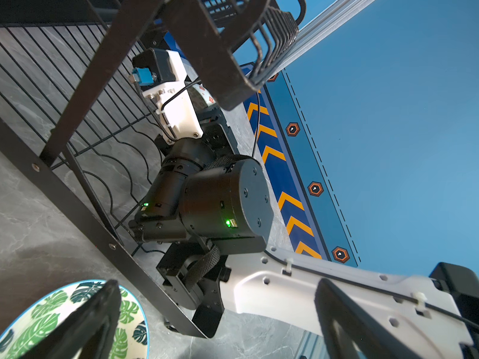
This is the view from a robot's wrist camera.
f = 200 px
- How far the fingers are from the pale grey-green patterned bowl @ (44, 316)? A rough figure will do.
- Approx. 18 cm
